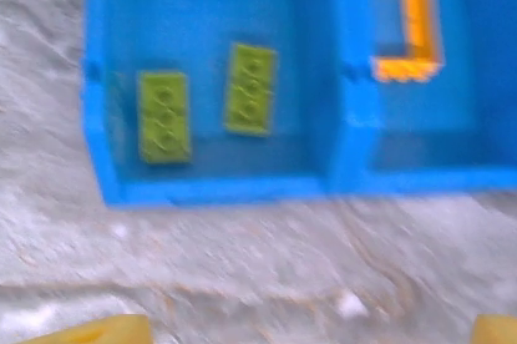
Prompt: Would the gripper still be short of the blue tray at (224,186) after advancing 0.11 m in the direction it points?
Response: Yes.

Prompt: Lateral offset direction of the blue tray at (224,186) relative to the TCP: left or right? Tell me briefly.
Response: Left!

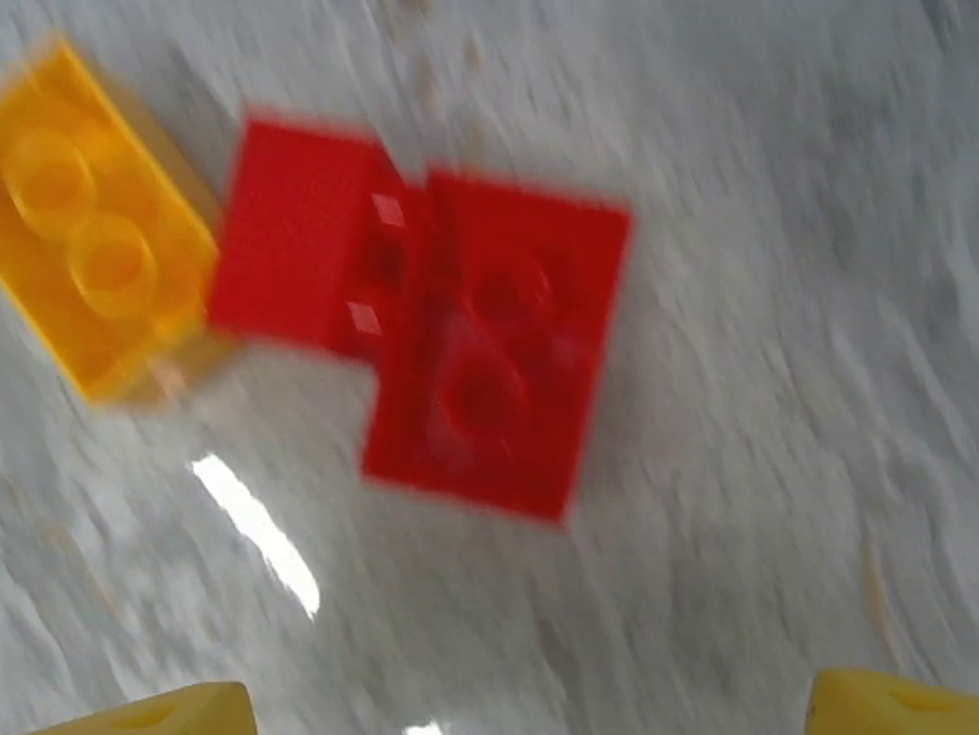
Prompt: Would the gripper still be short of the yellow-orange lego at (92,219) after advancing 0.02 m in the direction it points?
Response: Yes.

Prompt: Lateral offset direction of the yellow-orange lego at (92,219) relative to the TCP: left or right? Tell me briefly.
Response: Left!

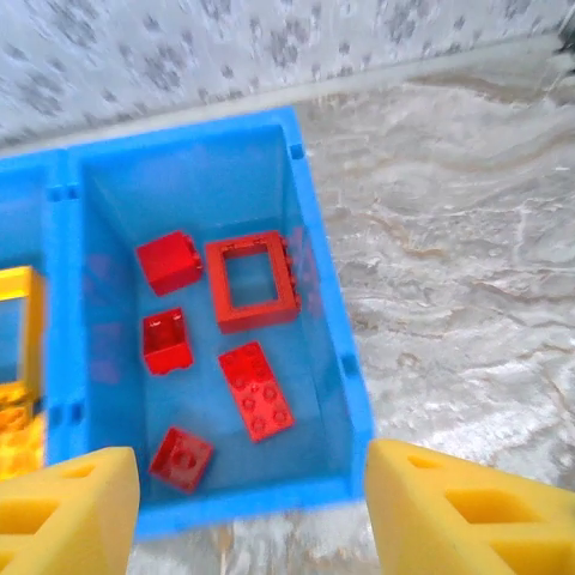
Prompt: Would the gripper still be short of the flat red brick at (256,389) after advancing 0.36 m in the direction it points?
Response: No.

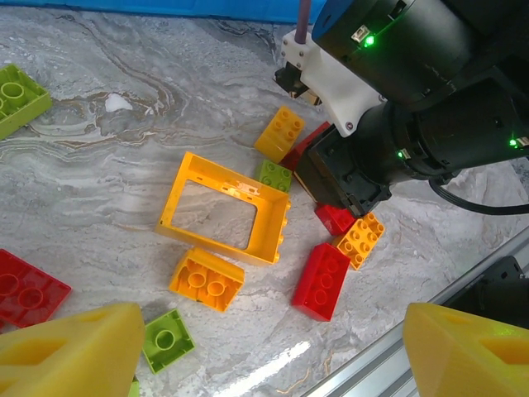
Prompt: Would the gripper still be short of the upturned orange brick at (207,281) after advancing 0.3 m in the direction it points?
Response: No.

